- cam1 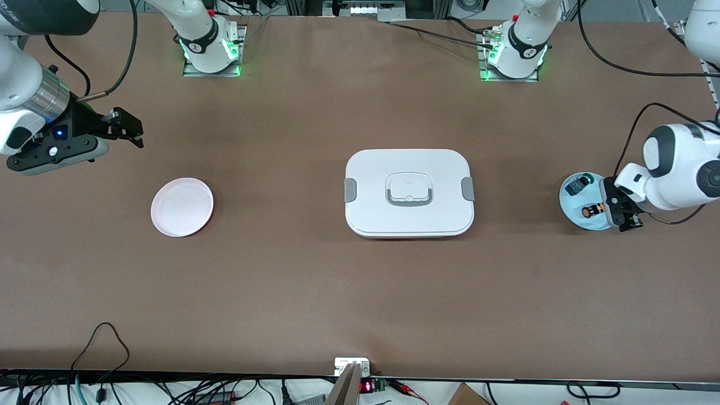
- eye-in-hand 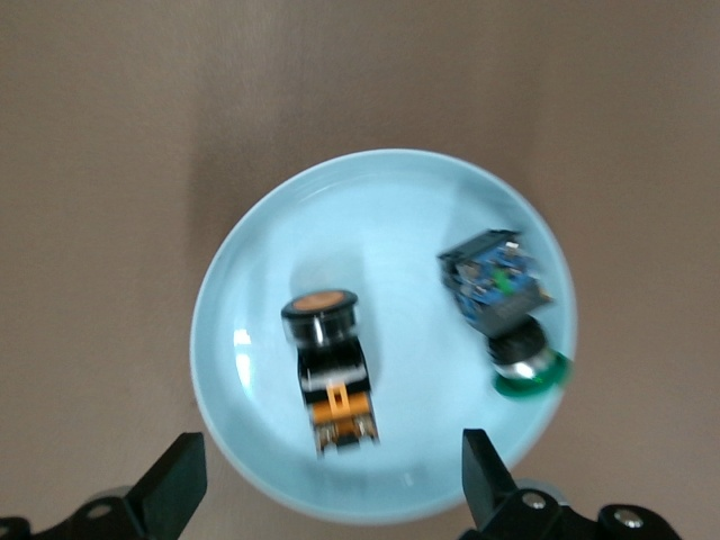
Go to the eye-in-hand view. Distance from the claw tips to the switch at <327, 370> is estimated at 3.1 centimeters.
